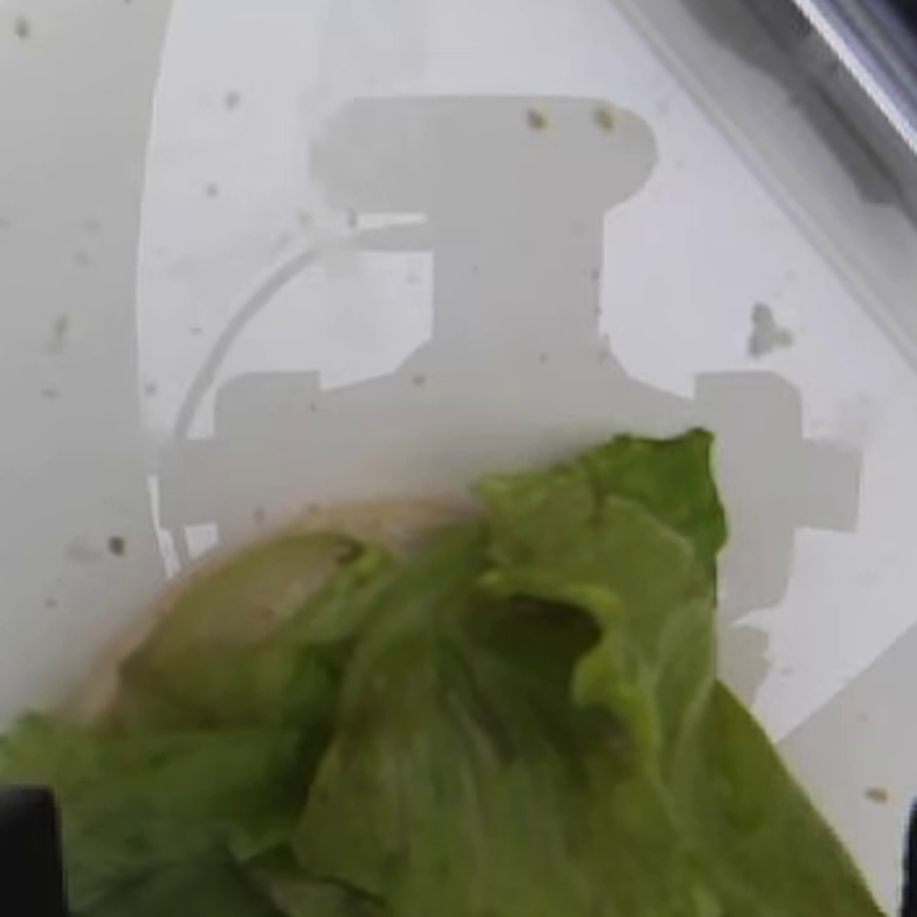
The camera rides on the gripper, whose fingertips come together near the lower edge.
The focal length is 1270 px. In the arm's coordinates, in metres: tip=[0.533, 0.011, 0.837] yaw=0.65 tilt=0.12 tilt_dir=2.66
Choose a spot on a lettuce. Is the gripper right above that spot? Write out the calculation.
Lettuce: pixel (480, 764)
Where the gripper would land: (492, 800)
Offset right in the image ≈ -0.001 m
Offset up in the image ≈ 0.003 m
Image right, in the arm's axes = (cos(yaw), sin(yaw)) = (cos(0.65), sin(0.65)) = (0.796, 0.605)
Image up, in the arm's axes = (-sin(yaw), cos(yaw)) = (-0.605, 0.796)
Move = offset right × image right + offset up × image up = -0.001 × (0.796, 0.605) + 0.003 × (-0.605, 0.796) = (-0.003, 0.002) m
New position = tip + move = (0.533, 0.011) + (-0.003, 0.002) = (0.530, 0.013) m
Distance to move = √((-0.003)² + 0.002²) = 0.004 m
Lined up (within 0.02 m)? 0.004 < 0.02, so yes
